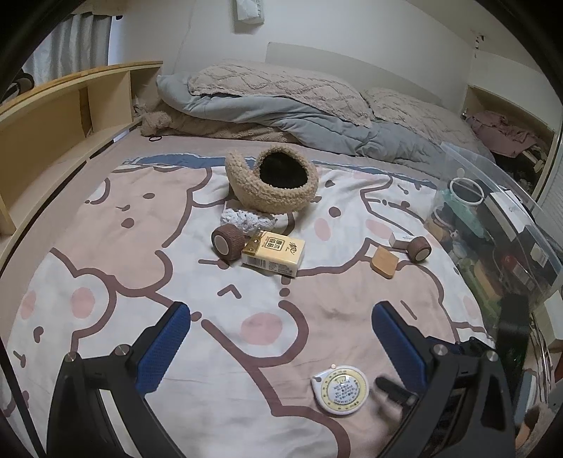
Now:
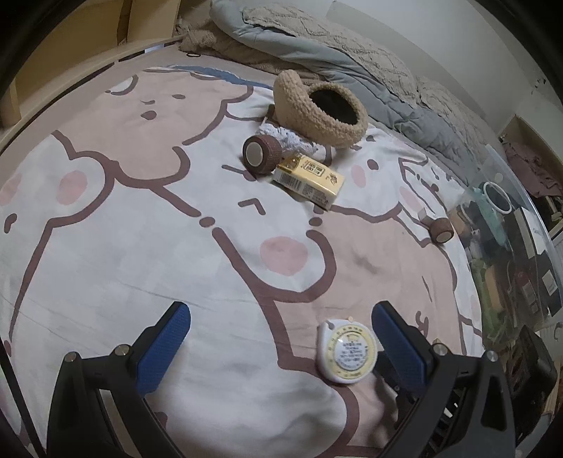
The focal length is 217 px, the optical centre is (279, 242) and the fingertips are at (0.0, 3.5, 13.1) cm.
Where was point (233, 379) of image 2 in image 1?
[234, 429]
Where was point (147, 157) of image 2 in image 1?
[136, 266]
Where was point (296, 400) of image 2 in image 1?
[290, 438]
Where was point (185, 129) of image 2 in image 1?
[161, 230]
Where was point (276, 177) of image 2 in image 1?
[244, 260]
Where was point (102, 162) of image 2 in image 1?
[101, 277]
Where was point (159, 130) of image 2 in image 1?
[139, 236]
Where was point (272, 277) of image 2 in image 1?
[254, 349]
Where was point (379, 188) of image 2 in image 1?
[344, 234]
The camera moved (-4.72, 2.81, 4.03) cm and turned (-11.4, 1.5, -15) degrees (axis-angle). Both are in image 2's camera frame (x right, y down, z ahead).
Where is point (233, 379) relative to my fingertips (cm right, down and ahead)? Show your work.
In image 1: (234, 429)
Lens distortion: too large to triangulate
Estimated depth ≈ 12.0 cm
Right of the camera ≈ -3.0 cm
Down from the camera ≈ 9.1 cm
From the fingertips = (right, down, depth) - fingertips = (-3.0, 9.1, 12.0) - (0.0, 3.5, 13.1) = (-3.0, 5.6, -1.1) cm
Between the fingers? no
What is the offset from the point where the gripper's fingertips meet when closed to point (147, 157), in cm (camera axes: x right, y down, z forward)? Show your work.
In image 1: (136, 266)
Lens distortion: too large to triangulate
Estimated depth ≈ 19.7 cm
Right of the camera ≈ -14.8 cm
Down from the camera ≈ -9.5 cm
From the fingertips = (right, down, depth) - fingertips = (-14.8, -9.5, 19.7) - (0.0, 3.5, 13.1) = (-14.8, -13.0, 6.6) cm
Between the fingers? no
